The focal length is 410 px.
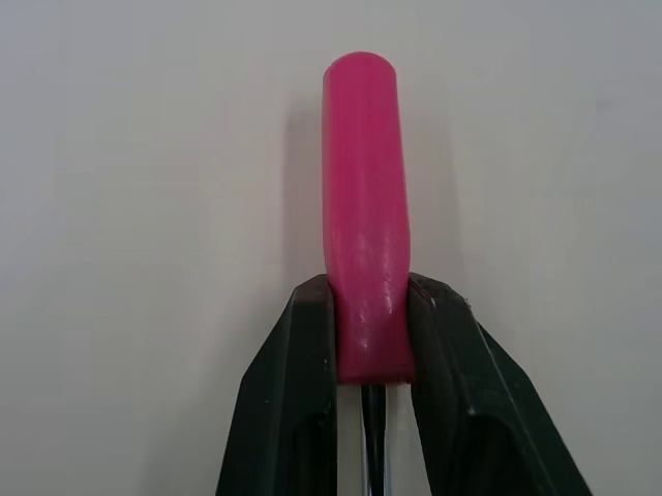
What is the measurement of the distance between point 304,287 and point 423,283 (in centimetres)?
2.5

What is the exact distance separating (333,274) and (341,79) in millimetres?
53

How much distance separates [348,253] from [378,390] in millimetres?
29

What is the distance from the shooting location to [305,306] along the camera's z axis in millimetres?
77

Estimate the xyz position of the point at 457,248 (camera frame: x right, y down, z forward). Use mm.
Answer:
(36, 0, 117)

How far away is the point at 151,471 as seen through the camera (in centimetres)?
8.8

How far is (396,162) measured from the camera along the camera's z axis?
97 millimetres

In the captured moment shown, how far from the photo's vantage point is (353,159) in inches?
3.77

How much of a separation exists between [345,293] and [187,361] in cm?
4.3

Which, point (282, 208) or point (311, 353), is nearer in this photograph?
point (311, 353)

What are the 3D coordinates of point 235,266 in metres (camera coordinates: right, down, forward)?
(-0.026, 0.004, 0.108)

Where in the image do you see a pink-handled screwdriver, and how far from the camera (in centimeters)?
(364, 237), 8.8 centimeters

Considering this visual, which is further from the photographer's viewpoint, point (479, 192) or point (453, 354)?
point (479, 192)

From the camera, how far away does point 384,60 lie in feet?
0.349

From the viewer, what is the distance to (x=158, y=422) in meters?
0.092

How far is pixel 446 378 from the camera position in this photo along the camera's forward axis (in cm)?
6.3

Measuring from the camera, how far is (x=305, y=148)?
0.125 metres

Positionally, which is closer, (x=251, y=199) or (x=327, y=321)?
(x=327, y=321)
